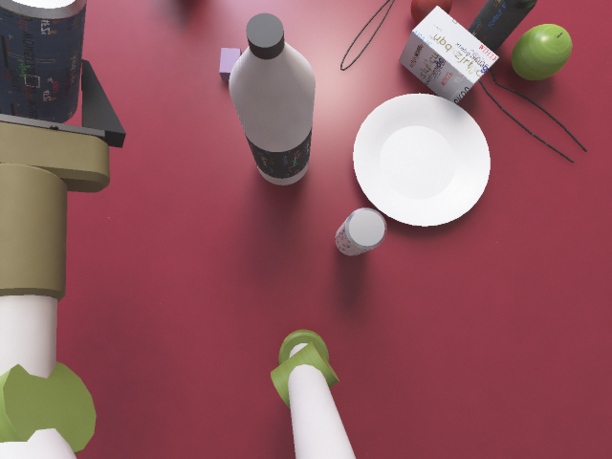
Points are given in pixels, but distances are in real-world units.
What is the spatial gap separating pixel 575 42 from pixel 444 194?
37.6 centimetres

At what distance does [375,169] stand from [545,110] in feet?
1.036

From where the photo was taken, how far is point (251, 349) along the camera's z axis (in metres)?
0.547

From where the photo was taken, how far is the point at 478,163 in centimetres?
57.6

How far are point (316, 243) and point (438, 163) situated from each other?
0.798 feet

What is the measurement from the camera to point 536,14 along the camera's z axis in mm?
635

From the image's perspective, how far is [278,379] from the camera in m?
0.400

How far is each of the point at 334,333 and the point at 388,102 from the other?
15.06 inches

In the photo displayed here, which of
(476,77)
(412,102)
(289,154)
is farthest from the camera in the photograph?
(412,102)

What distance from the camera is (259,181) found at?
58.4 cm

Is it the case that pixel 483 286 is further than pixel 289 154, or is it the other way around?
pixel 483 286

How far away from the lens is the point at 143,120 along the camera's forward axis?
0.595 metres

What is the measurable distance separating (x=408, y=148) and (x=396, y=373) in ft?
1.187

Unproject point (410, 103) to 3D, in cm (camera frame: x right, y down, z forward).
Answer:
(17.4, -20.9, 58.8)

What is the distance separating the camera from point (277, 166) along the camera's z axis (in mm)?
487

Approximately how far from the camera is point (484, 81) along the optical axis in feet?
2.019

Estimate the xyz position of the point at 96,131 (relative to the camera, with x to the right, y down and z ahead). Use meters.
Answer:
(-0.152, -0.071, 0.256)

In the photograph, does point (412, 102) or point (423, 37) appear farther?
point (412, 102)

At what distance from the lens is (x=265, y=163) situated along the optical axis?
0.488 metres

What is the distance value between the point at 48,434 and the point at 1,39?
236mm

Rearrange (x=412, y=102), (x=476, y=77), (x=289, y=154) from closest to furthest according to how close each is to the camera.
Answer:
(x=289, y=154), (x=476, y=77), (x=412, y=102)

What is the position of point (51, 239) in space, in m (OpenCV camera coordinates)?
(-0.151, 0.006, 0.210)

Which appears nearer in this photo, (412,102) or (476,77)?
(476,77)
